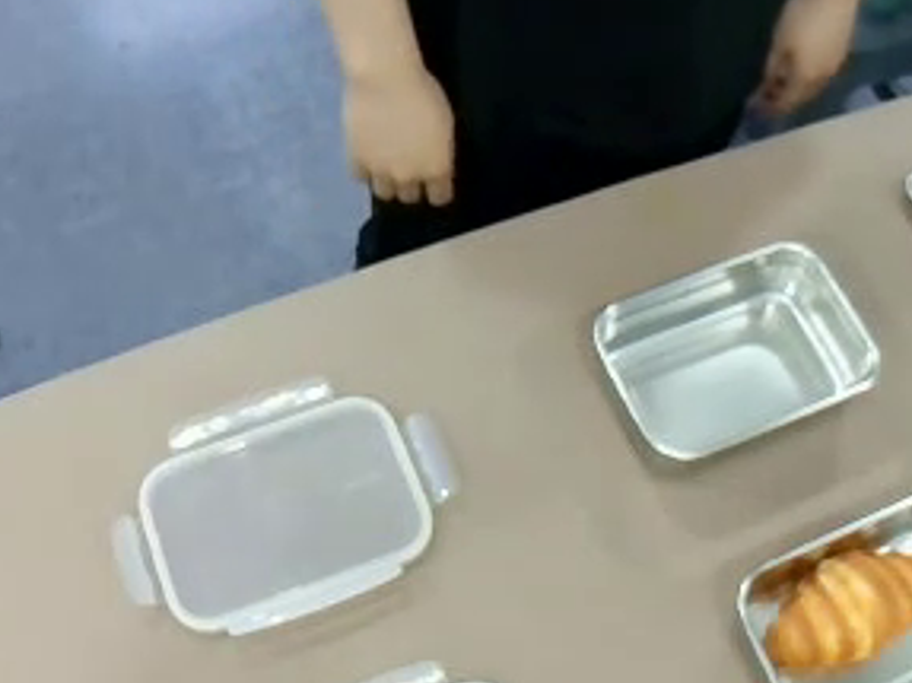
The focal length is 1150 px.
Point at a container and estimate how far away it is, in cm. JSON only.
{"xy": [287, 503], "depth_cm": 77.9}
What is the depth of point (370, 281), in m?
0.858
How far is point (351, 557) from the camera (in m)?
0.762
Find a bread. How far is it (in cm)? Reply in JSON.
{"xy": [859, 598], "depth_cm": 70.6}
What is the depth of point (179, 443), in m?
0.793
